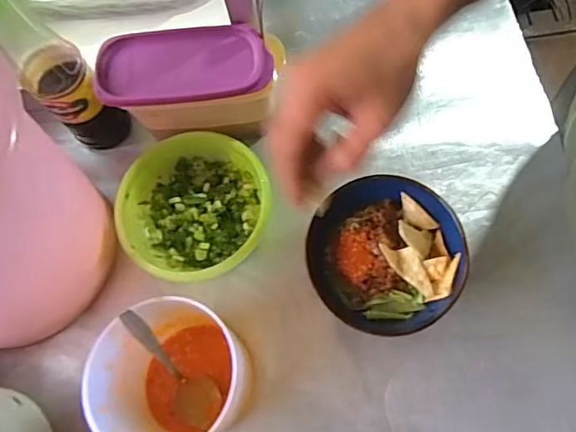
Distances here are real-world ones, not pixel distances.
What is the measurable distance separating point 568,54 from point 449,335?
3.386ft

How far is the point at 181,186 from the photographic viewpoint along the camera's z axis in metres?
0.59

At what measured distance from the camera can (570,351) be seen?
20.23 inches

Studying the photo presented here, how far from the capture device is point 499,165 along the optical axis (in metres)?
0.58

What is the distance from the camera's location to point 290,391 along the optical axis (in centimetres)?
53.4

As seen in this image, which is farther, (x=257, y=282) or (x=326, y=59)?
(x=257, y=282)

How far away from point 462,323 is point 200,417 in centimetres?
27.8

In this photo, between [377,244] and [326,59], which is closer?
[326,59]

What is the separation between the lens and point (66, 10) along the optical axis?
0.62 meters

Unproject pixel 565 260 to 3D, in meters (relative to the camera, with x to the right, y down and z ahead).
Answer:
(0.302, 0.047, 0.542)

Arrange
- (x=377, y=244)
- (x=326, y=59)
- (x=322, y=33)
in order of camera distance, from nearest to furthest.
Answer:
(x=326, y=59) → (x=377, y=244) → (x=322, y=33)

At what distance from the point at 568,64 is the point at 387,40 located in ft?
3.92

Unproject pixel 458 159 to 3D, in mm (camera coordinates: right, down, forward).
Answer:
(203, -68, 589)

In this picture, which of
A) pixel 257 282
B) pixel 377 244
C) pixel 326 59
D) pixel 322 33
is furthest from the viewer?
pixel 322 33

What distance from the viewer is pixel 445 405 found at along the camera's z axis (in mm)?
514

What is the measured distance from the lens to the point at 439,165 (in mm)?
590

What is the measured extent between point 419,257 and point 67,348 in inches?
14.81

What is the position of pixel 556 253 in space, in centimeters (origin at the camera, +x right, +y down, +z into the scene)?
(29.4, 4.0, 54.6)

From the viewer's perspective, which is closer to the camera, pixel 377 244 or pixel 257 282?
pixel 377 244

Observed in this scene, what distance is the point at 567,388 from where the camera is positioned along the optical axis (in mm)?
505

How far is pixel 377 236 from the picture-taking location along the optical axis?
1.661 ft

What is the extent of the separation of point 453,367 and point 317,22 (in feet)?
1.51

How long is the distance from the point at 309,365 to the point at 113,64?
0.37 metres
